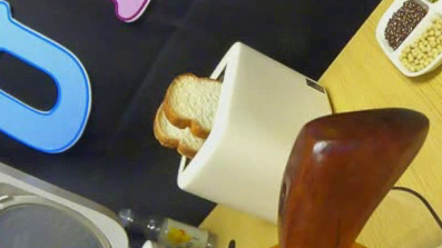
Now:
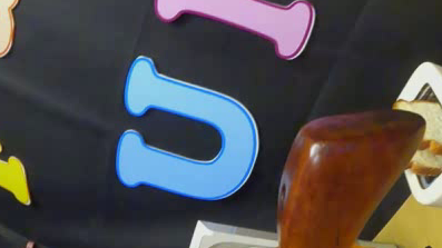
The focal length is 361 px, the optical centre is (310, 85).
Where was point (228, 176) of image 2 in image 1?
[62, 130]
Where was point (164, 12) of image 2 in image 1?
out of view
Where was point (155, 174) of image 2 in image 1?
[0, 116]
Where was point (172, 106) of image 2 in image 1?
[19, 51]
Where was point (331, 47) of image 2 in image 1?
[170, 16]
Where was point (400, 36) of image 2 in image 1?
[236, 15]
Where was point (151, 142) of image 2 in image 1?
out of view
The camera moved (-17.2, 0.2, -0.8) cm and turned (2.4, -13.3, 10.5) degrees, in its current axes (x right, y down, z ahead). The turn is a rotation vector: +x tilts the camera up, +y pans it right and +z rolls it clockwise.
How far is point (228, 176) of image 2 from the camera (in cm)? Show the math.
Same point in image 1: (62, 130)
Lens distortion: too large to triangulate
Estimated depth ≈ 73.2 cm
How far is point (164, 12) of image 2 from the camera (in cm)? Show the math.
Same point in image 1: out of view, so can't triangulate
Estimated depth ≈ 61.3 cm
